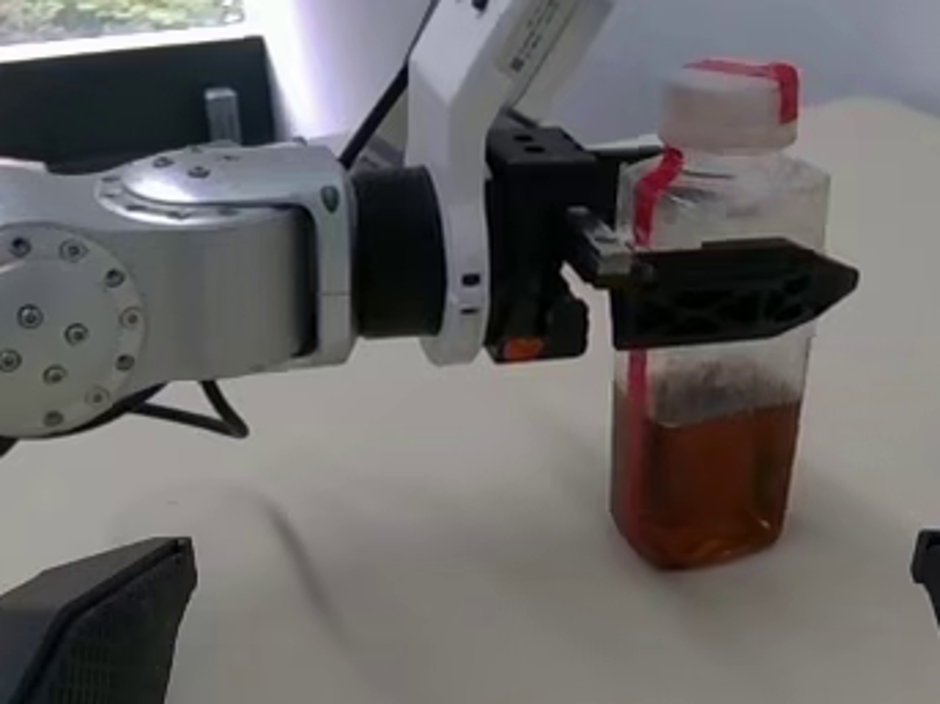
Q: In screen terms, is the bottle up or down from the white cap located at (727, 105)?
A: Down.
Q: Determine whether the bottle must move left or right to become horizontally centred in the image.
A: Left.
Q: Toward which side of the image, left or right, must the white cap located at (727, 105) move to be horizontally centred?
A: Left.
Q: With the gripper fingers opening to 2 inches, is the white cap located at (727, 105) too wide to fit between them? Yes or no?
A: No.
